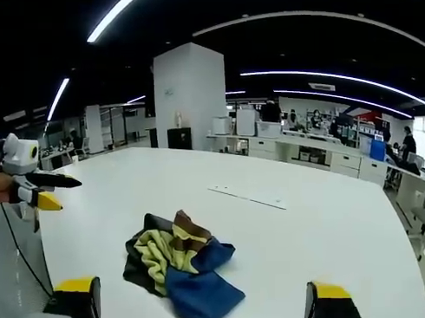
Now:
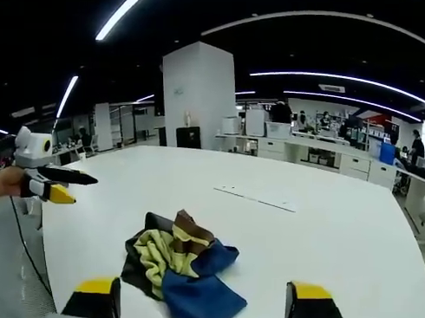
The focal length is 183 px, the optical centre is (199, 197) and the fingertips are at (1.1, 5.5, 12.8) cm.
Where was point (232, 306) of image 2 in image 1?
[231, 299]
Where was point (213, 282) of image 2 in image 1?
[212, 277]
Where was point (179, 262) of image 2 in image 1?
[179, 259]
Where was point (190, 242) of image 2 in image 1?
[189, 240]
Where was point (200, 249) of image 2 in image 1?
[200, 247]
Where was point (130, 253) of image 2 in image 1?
[131, 253]
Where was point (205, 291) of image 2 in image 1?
[206, 286]
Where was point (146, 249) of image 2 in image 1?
[146, 249]
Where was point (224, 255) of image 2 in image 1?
[221, 252]
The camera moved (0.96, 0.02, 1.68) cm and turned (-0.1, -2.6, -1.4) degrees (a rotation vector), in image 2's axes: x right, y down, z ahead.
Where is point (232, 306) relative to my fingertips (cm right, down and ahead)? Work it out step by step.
Same point in image 1: (231, 299)
Lens distortion: too large to triangulate
Depth: about 21.7 cm
Right of the camera: about 4.5 cm
Down from the camera: about 15.0 cm
Offset = (right, down, depth) - fingertips = (4.5, 15.0, 21.7) - (1.1, 5.5, 12.8) = (3.4, 9.5, 8.9) cm
Would closing now pinch that exact spot? no
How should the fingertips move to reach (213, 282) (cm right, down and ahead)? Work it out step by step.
Same point in image 1: (212, 277)
Lens distortion: small
With the camera's turn undone = (212, 277) rotated by (0.1, 2.6, 1.4) degrees = (218, 277)
Disparity in x = 218 - 213 = 5 px, too small to triangulate
Depth: about 25.1 cm
Right of the camera: about 2.2 cm
Down from the camera: about 12.7 cm
Offset = (right, down, depth) - fingertips = (2.2, 12.7, 25.1) - (1.1, 5.5, 12.8) = (1.1, 7.2, 12.3) cm
Would closing now pinch that exact spot? no
